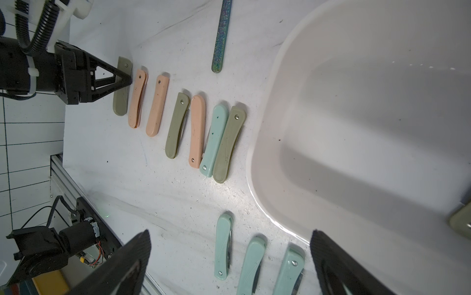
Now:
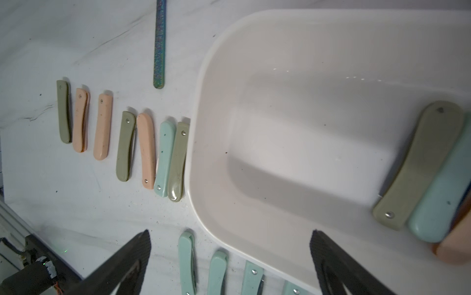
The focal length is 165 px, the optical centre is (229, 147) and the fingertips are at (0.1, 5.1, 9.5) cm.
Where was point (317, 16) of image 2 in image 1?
out of view
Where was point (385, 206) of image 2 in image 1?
[467, 216]
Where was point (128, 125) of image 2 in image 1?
[182, 105]
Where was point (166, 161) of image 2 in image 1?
[215, 142]
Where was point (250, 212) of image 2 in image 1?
[298, 202]
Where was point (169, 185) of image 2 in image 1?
[215, 167]
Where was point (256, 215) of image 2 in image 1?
[305, 207]
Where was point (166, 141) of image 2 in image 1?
[218, 124]
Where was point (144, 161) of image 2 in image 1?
[193, 141]
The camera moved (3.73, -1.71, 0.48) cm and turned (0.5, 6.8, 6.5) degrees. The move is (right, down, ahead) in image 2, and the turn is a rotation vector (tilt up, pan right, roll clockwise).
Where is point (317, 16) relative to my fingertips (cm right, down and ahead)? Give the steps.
In image 1: out of view, so can't triangulate
Estimated depth: about 9.8 cm
Right of the camera: about 5.3 cm
Down from the camera: about -7.3 cm
Offset = (right, down, depth) - fingertips = (5.3, -7.3, 9.8) - (0.1, 5.1, 9.5) = (5.2, -12.4, 0.3) cm
Between the fingers? no
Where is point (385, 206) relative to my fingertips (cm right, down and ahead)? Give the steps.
In image 1: (467, 216)
Lens distortion: small
Corrected for the turn = (467, 216) rotated by (-0.5, -6.8, -6.5) degrees = (421, 185)
Disparity in x = 421 - 385 = 36 px
Pixels from centre = 421 - 229 = 192 px
Depth = (focal length * move right - pixels from centre * move ahead) / disparity = (165 * 3.73 - 192 * 0.48) / 36 = (615.45 - 92.16) / 36 = 523.29 / 36 = 14.5 cm
Right of the camera: about 13.7 cm
Down from the camera: about 4.8 cm
Offset = (right, down, depth) - fingertips = (13.7, 4.8, 14.5) - (0.1, 5.1, 9.5) = (13.6, -0.3, 5.0) cm
Between the fingers? no
